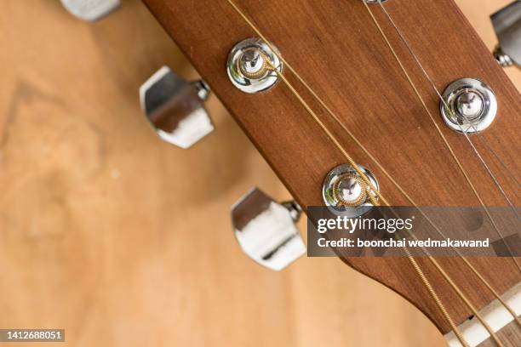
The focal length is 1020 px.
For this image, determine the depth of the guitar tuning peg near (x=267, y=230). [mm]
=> 273 millimeters.
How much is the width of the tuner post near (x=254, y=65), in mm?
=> 14 millimeters.
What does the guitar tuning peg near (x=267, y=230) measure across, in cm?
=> 2.2 centimeters.
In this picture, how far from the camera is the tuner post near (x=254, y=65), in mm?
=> 242 millimeters.
